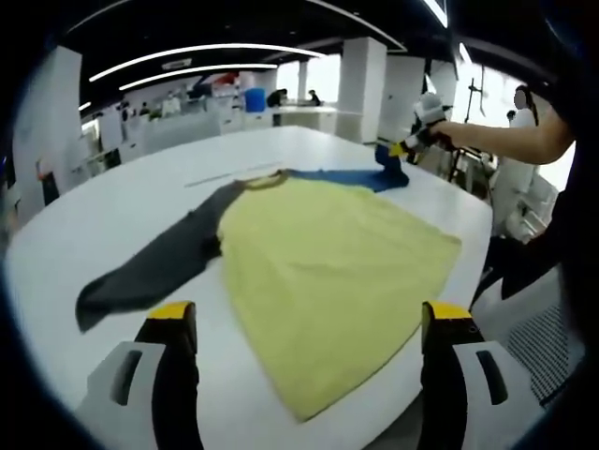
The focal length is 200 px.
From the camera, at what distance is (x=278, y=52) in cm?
421.2

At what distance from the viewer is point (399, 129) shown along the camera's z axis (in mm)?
3952

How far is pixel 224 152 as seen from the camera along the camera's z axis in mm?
649

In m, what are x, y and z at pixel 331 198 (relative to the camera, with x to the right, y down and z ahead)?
(0.047, -0.046, 0.387)

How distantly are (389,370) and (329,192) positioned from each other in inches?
13.23

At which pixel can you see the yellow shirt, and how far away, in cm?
[328,272], 24.5 cm

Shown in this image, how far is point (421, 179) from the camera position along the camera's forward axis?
0.538 meters

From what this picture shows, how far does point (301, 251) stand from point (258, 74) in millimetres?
6681

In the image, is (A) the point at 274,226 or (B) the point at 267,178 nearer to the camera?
(A) the point at 274,226

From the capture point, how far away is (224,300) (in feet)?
0.670

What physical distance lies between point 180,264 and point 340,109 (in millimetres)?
4614

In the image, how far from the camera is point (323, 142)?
781mm

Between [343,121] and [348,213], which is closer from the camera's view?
[348,213]

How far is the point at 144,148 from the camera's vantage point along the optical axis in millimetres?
773

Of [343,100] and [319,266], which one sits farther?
[343,100]

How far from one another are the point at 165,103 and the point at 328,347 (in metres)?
6.335

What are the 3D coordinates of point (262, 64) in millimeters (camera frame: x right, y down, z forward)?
(-1418, -4930, 4679)

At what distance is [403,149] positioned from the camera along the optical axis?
0.412 m

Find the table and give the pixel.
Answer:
[112, 211]
